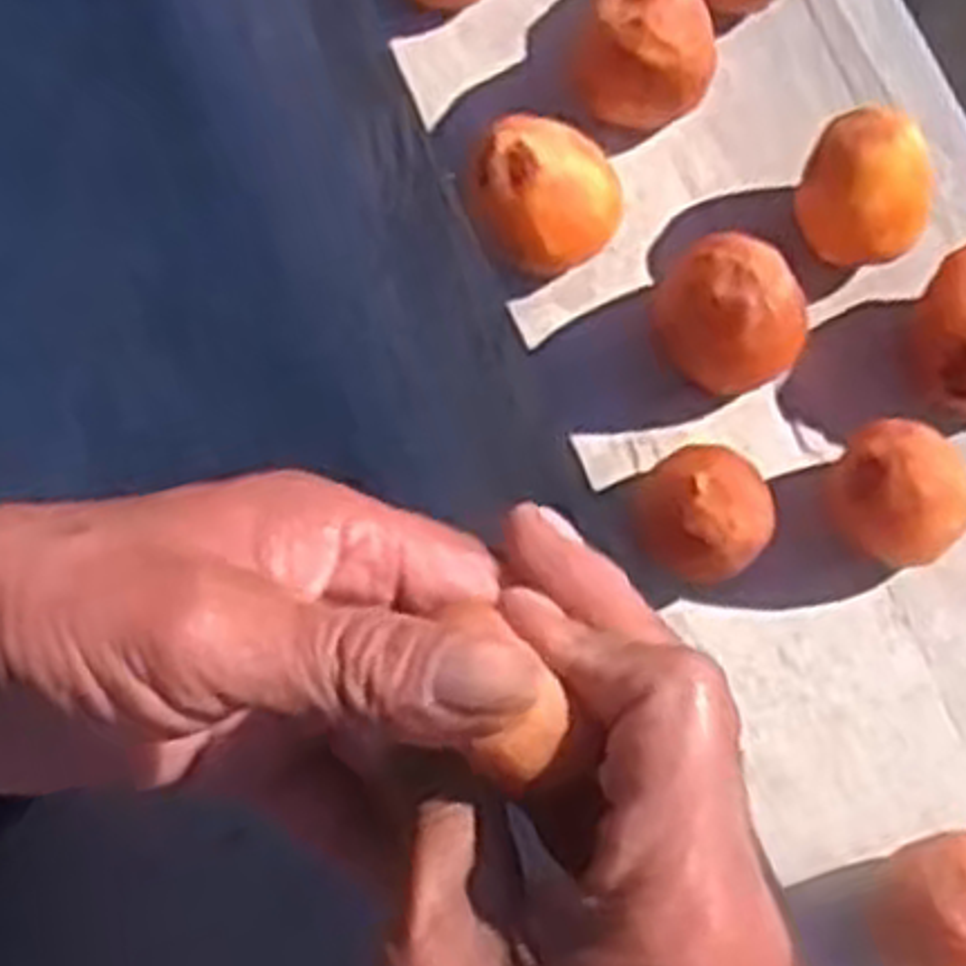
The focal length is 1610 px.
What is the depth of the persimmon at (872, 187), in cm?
57.5
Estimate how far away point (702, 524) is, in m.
0.52
